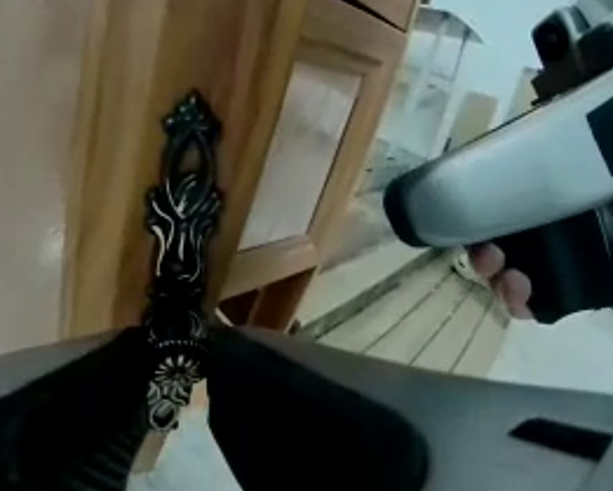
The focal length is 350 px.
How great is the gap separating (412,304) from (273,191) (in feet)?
2.788

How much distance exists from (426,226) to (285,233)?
27.2 cm

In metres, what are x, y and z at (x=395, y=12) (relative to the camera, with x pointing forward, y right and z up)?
(0.307, 0.100, 0.213)

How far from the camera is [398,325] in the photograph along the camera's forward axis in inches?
38.13

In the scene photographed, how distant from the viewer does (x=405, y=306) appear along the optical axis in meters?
1.051

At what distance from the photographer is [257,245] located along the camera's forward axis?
351 mm

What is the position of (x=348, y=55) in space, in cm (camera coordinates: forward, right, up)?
(29.1, 4.5, 16.1)

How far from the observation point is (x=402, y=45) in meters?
0.346

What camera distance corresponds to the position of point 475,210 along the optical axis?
10.4 centimetres

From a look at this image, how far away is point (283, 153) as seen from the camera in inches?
11.76

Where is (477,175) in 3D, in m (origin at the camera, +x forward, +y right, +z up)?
(0.100, 0.048, 0.017)

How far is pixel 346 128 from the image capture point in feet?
1.140

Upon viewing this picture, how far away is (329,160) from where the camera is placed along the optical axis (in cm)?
36.0

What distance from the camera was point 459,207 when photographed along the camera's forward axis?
0.342 feet

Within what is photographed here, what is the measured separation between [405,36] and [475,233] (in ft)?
1.049
